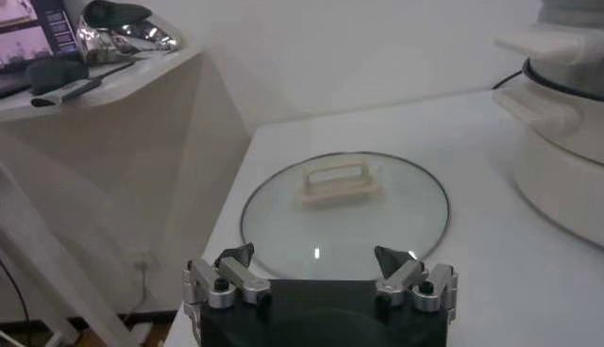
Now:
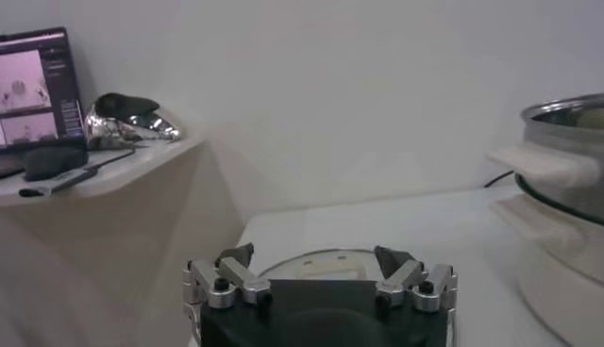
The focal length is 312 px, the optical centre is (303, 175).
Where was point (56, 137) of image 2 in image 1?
[50, 53]
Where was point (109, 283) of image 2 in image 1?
[130, 198]
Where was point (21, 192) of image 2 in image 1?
[33, 102]
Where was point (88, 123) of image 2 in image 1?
[80, 37]
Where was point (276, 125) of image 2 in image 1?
[277, 30]
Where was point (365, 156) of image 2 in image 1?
[370, 60]
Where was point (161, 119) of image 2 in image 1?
[156, 27]
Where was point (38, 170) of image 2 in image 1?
[42, 82]
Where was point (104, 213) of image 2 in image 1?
[114, 132]
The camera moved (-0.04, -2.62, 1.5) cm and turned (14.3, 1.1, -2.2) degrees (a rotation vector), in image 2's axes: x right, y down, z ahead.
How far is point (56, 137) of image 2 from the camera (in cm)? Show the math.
Match in image 1: (50, 53)
Lens distortion: small
Corrected for the turn = (50, 53) rotated by (-14.3, -1.1, 2.2) degrees = (60, 126)
Disparity in y = 126 − 137 = -11 px
Pixels from centre = 126 − 175 = -49 px
Depth = (focal length × move down − pixels from centre × move ahead) ÷ disparity = (312 × (-2.62) − (-49) × 1.5) ÷ (-11) = (-817.44 − (-73.5)) ÷ (-11) = -743.94 ÷ (-11) = 67.6 cm
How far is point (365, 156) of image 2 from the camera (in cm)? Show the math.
Match in image 1: (370, 60)
Lens distortion: small
Corrected for the turn = (370, 60) rotated by (-14.3, -1.1, 2.2) degrees = (363, 145)
Disparity in y = 145 − 156 = -11 px
Pixels from centre = 145 − 175 = -30 px
Depth = (focal length × move down − pixels from centre × move ahead) ÷ disparity = (312 × (-2.62) − (-30) × 1.5) ÷ (-11) = (-817.44 − (-45)) ÷ (-11) = -772.44 ÷ (-11) = 70.2 cm
